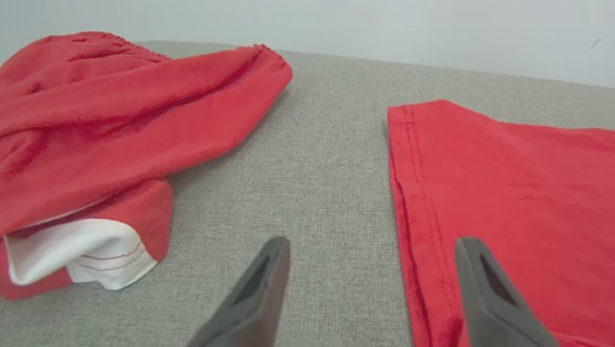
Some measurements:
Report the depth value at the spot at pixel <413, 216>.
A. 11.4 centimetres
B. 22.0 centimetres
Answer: B
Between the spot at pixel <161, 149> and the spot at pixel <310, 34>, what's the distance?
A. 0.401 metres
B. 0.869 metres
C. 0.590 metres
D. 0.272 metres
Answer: A
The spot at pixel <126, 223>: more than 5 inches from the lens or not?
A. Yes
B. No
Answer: A
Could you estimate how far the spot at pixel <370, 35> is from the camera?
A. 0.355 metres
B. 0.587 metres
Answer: B
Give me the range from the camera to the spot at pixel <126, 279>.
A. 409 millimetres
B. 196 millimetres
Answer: B
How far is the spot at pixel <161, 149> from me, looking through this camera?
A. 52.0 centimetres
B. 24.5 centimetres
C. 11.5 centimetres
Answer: B
